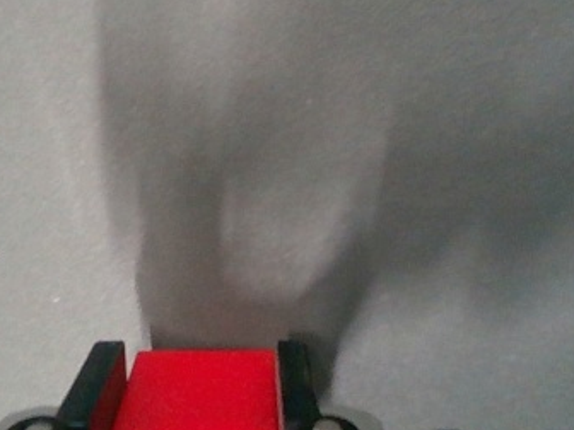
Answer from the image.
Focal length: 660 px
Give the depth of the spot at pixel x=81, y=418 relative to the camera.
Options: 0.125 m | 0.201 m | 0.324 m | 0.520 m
0.125 m
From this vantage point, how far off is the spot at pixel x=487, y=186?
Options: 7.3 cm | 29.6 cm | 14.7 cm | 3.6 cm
14.7 cm
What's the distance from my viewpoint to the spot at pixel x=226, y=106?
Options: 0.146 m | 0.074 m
0.146 m
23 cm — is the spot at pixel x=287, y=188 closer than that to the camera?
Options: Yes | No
Yes
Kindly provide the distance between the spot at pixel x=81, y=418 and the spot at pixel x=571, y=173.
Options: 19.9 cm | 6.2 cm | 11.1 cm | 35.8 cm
11.1 cm
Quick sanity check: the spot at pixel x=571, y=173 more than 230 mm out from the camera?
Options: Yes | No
No
